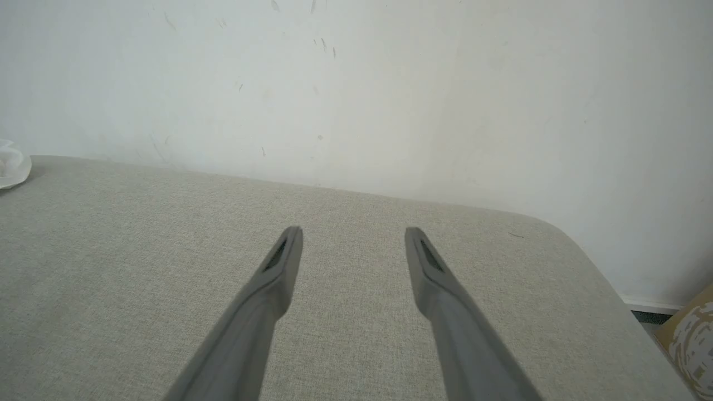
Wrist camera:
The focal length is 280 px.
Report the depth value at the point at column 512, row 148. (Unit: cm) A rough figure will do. 50
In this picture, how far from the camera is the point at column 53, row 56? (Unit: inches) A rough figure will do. 21
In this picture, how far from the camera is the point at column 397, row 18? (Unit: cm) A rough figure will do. 41
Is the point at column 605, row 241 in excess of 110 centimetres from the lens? no
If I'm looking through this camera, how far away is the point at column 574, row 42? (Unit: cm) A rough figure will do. 39
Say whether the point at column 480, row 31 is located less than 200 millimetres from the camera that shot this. no
